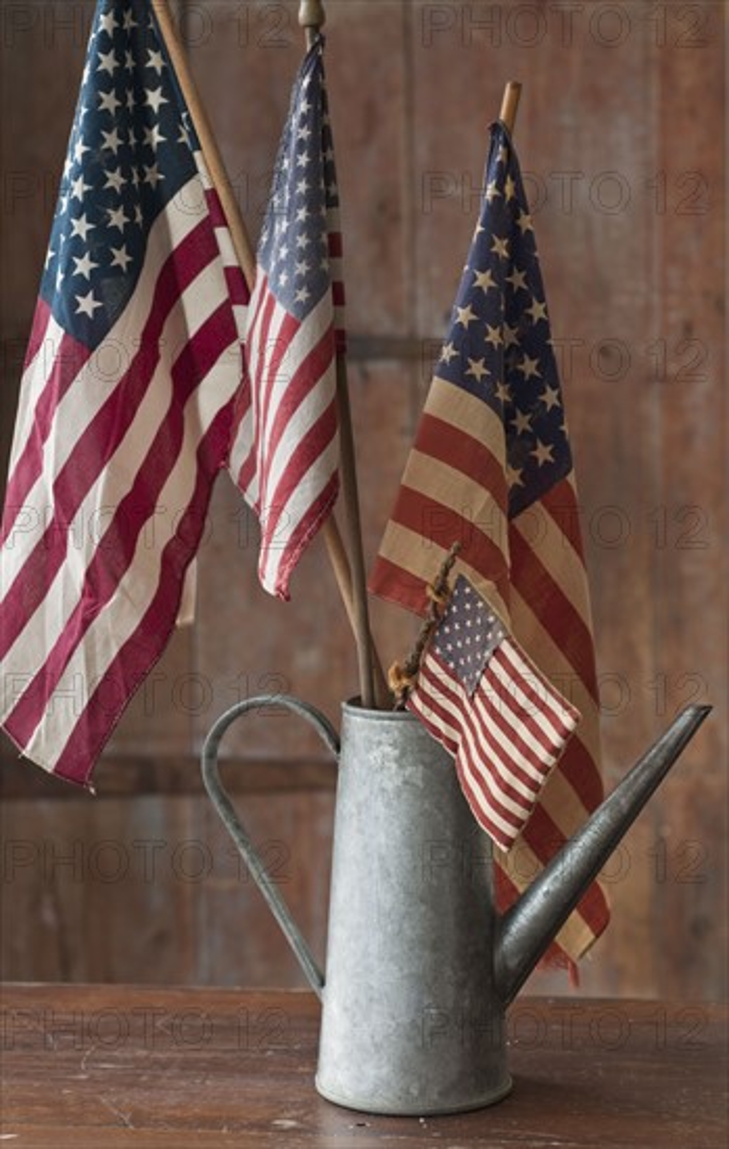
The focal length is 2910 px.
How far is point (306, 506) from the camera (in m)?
2.117
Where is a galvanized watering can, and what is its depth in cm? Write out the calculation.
Pixel: (425, 913)
Opposite edges: (404, 1114), (425, 730)
Size in pixels = sqrt((425 - 404)^2 + (1114 - 730)^2) = 385 px
Real size: about 27.3 cm
Depth = focal length * real size / size in pixels = 2910 * 27.3 / 385 = 206.3 cm
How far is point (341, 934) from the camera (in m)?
2.084
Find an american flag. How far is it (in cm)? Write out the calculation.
Pixel: (508, 506)
Opposite edges: (496, 130), (558, 957)
Size in pixels = sqrt((558 - 496)^2 + (957 - 130)^2) = 829 px
Real size: about 61.5 cm
Depth = focal length * real size / size in pixels = 2910 * 61.5 / 829 = 215.9 cm
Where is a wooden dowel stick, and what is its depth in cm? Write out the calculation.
Pixel: (354, 535)
Opposite edges: (337, 356), (366, 707)
Size in pixels = sqrt((366 - 337)^2 + (707 - 356)^2) = 352 px
Real size: about 25.6 cm
Depth = focal length * real size / size in pixels = 2910 * 25.6 / 352 = 211.6 cm
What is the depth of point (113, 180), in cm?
221.1
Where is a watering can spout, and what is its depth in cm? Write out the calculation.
Pixel: (583, 859)
Opposite edges: (498, 989), (696, 707)
Size in pixels = sqrt((696 - 498)^2 + (989 - 707)^2) = 345 px
Real size: about 24.5 cm
Depth = focal length * real size / size in pixels = 2910 * 24.5 / 345 = 206.7 cm
